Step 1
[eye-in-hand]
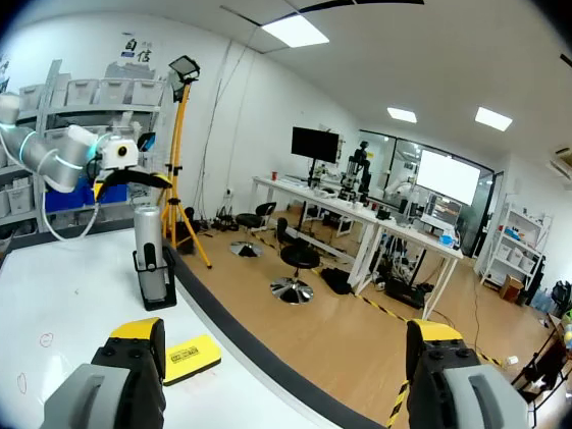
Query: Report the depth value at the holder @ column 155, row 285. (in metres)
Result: Estimated at 0.32 meters.
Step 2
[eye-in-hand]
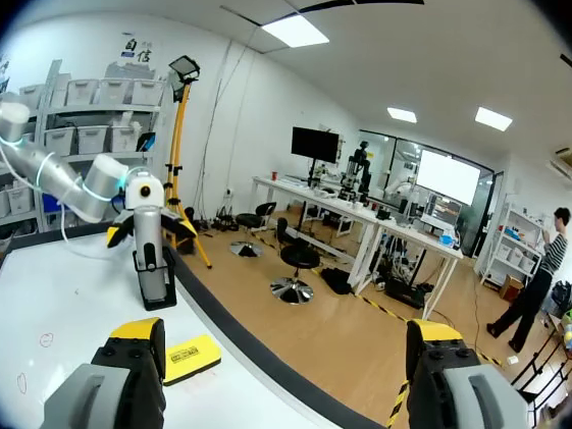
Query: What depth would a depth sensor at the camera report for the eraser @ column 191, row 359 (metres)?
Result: Looks like 0.24 meters.
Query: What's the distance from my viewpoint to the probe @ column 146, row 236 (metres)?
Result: Looks like 0.30 meters.
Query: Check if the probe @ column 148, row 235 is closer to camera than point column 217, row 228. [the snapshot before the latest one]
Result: yes
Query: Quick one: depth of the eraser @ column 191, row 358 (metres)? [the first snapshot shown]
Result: Roughly 0.24 meters.
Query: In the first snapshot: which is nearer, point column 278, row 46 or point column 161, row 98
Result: I'd say point column 161, row 98.
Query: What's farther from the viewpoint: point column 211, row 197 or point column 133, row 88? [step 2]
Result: Probably point column 211, row 197.
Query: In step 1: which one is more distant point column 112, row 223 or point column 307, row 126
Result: Point column 307, row 126 is more distant.
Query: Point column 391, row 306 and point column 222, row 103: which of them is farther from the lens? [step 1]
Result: Probably point column 222, row 103.
